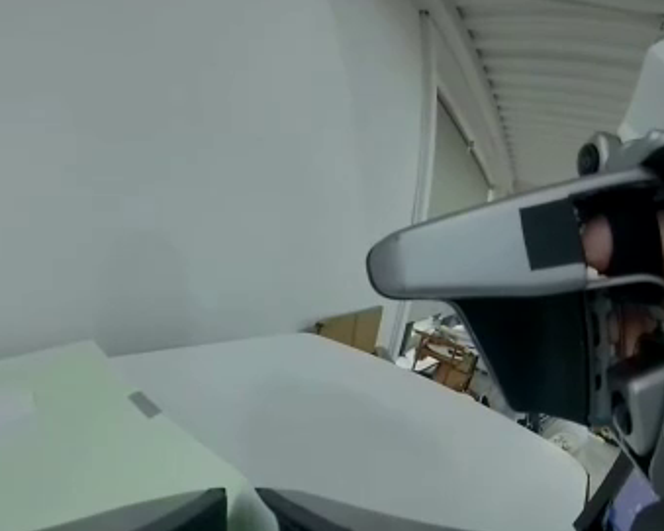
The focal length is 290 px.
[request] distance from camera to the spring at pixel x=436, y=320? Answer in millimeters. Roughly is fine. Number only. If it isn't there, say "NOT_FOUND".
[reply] NOT_FOUND
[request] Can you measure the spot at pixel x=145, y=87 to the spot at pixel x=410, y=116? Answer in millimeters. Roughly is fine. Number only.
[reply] 1273
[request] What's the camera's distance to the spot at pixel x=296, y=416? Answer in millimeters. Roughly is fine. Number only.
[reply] 345
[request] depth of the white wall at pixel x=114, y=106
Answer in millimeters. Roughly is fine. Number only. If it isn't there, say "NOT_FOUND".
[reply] 435
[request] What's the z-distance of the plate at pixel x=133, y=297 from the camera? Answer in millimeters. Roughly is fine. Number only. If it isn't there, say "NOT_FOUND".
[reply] NOT_FOUND
